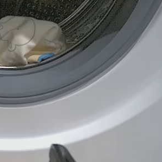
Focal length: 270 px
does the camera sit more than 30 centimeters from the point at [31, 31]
Yes
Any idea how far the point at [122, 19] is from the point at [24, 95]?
15.3 centimeters
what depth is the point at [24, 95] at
37.4 centimeters
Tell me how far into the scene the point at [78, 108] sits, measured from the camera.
40.2 centimeters
